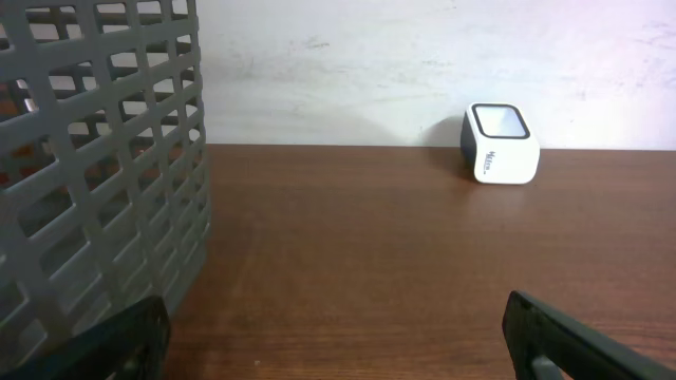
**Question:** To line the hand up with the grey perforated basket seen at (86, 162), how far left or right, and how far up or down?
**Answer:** 120 mm to the left and 14 mm up.

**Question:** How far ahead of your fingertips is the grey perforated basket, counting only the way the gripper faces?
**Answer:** Around 80 mm to go.

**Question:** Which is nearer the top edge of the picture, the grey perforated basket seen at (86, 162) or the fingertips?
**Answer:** The grey perforated basket seen at (86, 162) is nearer the top of the picture than the fingertips.

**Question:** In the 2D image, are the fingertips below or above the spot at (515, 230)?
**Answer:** In the 2D image, the fingertips are below the spot at (515, 230).

